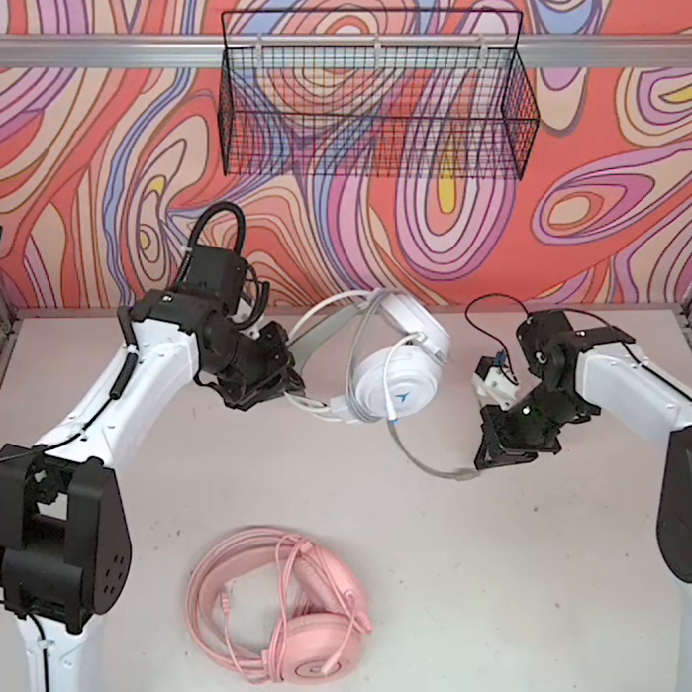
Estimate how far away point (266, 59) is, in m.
0.916
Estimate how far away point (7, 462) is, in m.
0.532
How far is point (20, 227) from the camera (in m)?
1.143
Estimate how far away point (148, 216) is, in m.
1.141
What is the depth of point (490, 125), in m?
1.042
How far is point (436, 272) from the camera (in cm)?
123.7
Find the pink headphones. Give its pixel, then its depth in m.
(324, 631), 0.794 m
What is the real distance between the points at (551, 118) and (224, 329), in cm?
61.8
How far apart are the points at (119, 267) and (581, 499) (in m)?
0.807
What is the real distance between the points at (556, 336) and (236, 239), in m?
0.383
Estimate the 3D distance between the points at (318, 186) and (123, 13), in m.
0.355
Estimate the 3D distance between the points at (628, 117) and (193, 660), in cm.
93.8
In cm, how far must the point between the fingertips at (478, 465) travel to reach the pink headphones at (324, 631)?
32.7
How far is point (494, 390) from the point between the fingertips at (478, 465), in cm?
10.9
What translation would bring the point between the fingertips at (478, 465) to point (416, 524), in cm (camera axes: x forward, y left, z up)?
-0.4, 8.5, -7.9
